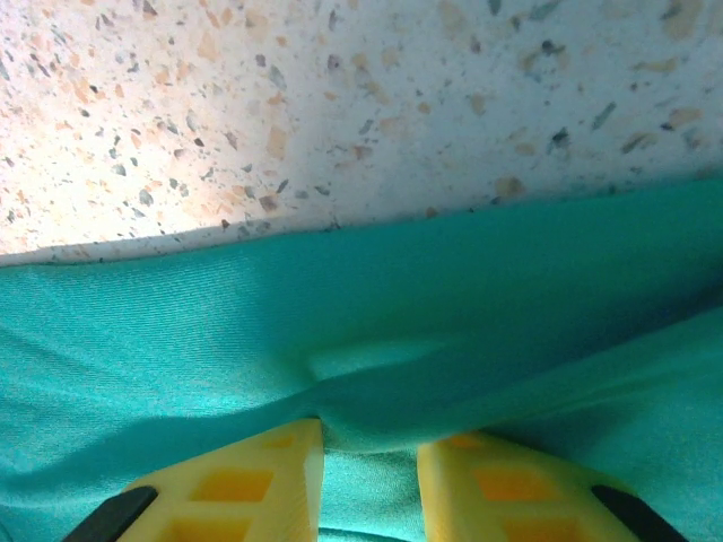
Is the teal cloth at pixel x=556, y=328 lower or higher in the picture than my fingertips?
higher

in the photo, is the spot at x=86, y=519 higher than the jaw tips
no

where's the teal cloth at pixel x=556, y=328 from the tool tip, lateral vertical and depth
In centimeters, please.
2.8 right / 3.6 up / 1.2 back

